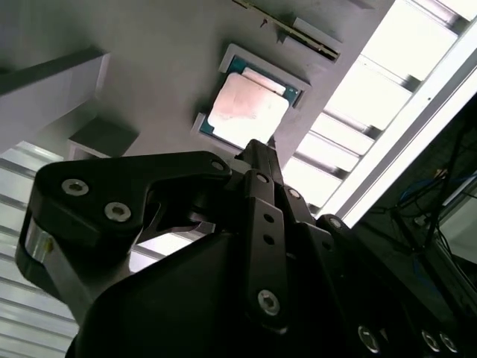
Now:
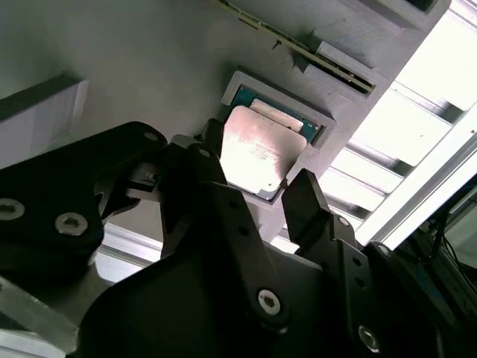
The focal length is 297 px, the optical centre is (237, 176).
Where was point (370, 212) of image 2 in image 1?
[348, 173]
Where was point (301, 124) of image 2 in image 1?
[284, 88]
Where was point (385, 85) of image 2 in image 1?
[351, 55]
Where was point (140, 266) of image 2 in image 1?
hidden
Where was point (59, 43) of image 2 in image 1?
[88, 22]
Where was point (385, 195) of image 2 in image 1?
[360, 157]
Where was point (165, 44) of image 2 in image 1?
[173, 23]
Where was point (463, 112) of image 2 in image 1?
[421, 82]
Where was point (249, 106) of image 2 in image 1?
[241, 73]
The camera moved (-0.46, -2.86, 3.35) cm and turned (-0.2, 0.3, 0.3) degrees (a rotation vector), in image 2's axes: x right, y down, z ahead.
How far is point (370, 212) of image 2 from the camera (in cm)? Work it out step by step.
Same point in image 1: (348, 173)
Lens distortion: small
Without the rotation = (348, 173) rotated by (0.2, -0.3, -0.3) degrees = (346, 171)
Parallax in y = 171 - 212 = -41 px
Pixels from centre = 171 - 176 = -5 px
Depth = (focal length × move down - pixels from centre × move ahead) / parallax = (297 × (-2.86) - (-5) × 3.35) / (-41) = (-849.42 - (-16.75)) / (-41) = -832.67 / (-41) = 20.3 cm
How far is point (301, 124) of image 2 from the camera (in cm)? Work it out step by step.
Same point in image 1: (284, 88)
Lens distortion: small
Without the rotation = (284, 88) rotated by (0.2, -0.3, -0.3) degrees = (282, 87)
Parallax in y = 87 - 124 = -37 px
Pixels from centre = 87 - 176 = -89 px
Depth = (focal length × move down - pixels from centre × move ahead) / parallax = (297 × (-2.86) - (-89) × 3.35) / (-37) = (-849.42 - (-298.15)) / (-37) = -551.27 / (-37) = 14.9 cm
